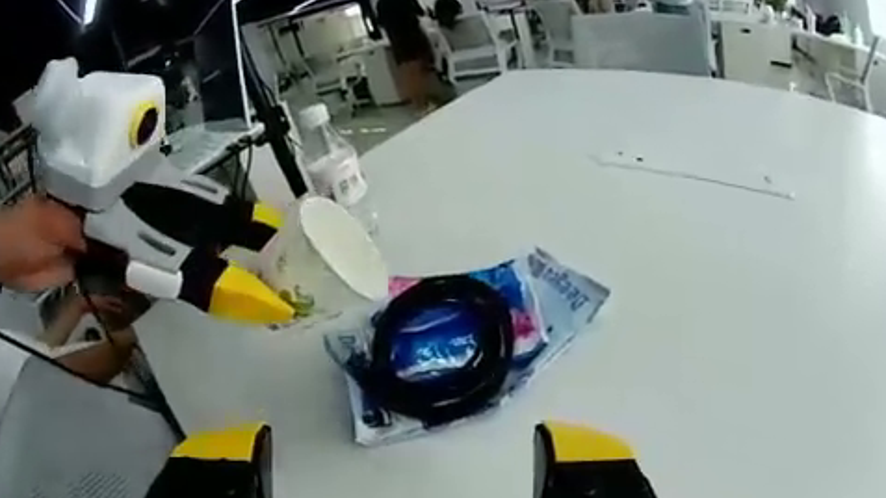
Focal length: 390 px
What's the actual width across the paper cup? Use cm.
6.2 centimetres
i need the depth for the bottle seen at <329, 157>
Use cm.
41.0 centimetres
